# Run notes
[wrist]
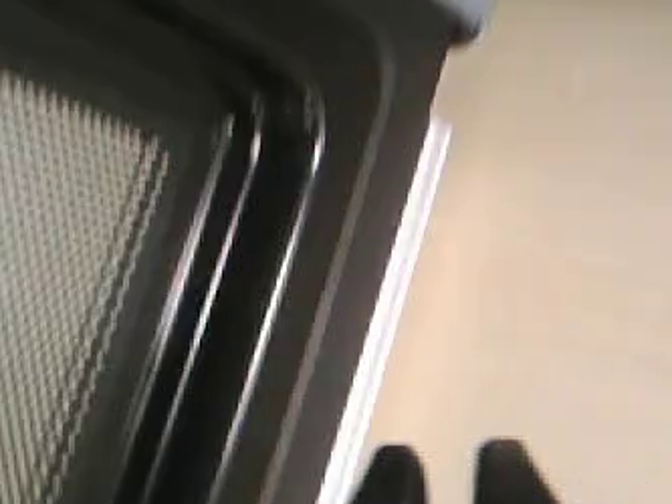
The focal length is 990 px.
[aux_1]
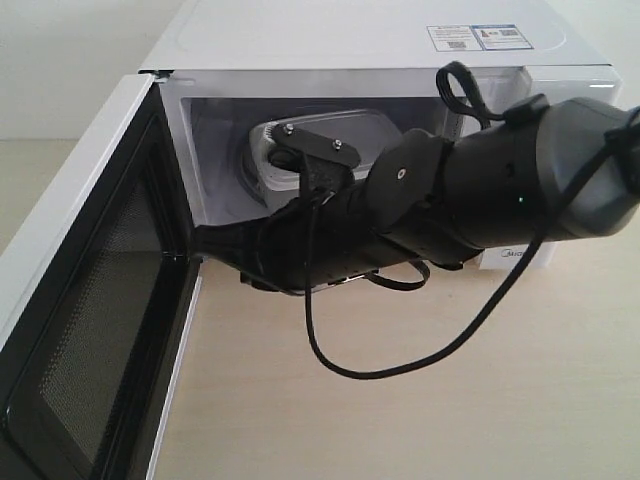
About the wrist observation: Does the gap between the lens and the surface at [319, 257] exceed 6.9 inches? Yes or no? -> yes
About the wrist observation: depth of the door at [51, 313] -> 7.7 inches
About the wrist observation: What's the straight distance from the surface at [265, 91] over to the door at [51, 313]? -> 2.5 inches
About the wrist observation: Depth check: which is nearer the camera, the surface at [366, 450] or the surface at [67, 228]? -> the surface at [67, 228]
